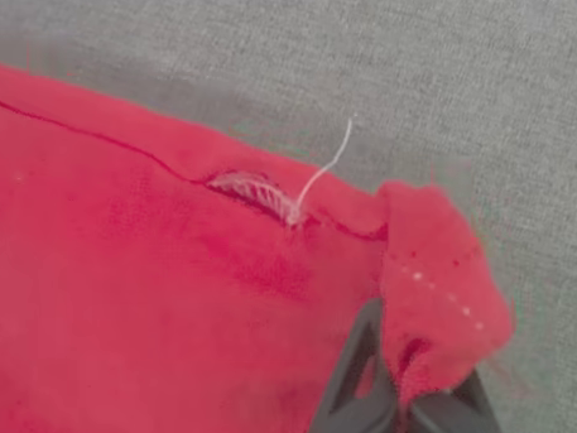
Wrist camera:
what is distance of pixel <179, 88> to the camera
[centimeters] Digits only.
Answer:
22.9
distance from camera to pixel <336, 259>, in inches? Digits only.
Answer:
7.2
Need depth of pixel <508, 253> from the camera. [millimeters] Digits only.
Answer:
192
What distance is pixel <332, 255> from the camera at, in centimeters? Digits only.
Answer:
18.5
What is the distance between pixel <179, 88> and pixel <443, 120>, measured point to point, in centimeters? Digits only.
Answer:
9.4
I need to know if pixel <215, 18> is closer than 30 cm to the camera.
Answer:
Yes
